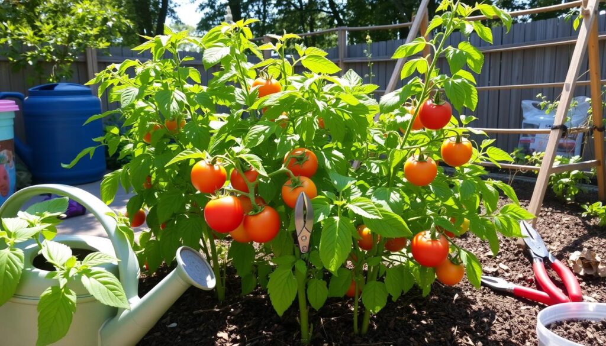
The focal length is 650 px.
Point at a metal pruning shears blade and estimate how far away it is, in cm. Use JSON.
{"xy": [303, 221], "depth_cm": 118.9}
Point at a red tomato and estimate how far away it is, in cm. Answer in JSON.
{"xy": [223, 214], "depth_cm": 118.0}
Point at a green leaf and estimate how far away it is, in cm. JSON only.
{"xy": [335, 242], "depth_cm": 119.1}
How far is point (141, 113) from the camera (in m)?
1.56
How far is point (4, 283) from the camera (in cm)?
121.9
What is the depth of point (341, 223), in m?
1.22
